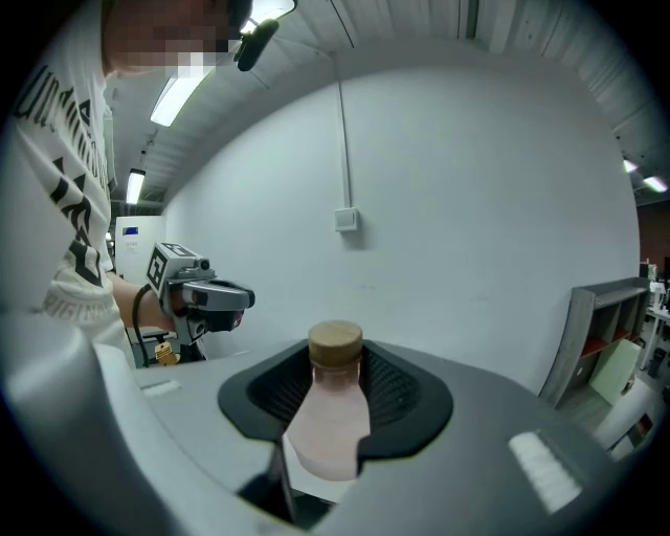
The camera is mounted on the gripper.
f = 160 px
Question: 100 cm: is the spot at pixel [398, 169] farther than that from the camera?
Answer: nope

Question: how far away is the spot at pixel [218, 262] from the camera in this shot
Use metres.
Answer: 1.069 m

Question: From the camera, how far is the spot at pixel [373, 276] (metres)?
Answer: 0.629 m

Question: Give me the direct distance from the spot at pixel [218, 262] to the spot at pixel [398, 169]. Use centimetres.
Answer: 133.0 cm

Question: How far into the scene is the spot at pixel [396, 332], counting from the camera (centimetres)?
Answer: 60.2 cm

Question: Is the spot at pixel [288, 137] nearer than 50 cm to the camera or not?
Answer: nope

